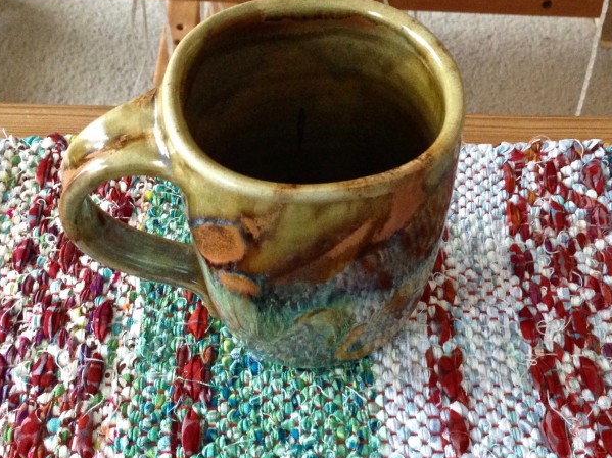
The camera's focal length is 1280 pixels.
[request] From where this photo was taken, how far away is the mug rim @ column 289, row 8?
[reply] 38.7 cm
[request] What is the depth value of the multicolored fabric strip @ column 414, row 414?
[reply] 41.2 cm
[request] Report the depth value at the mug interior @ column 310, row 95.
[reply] 41.0 cm
